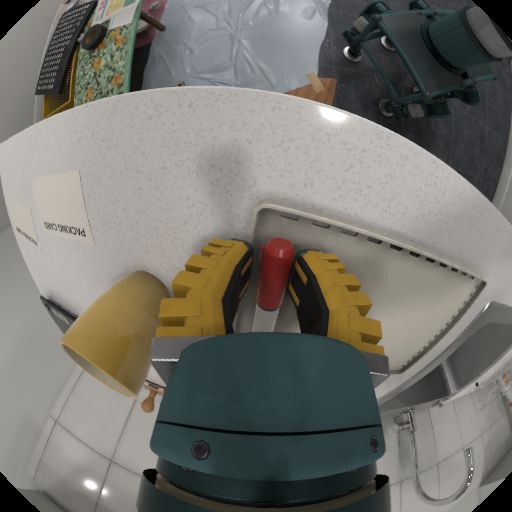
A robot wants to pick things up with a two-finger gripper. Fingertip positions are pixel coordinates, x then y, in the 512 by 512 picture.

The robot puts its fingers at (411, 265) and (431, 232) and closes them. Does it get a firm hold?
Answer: Yes

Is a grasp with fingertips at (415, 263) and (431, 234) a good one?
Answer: Yes

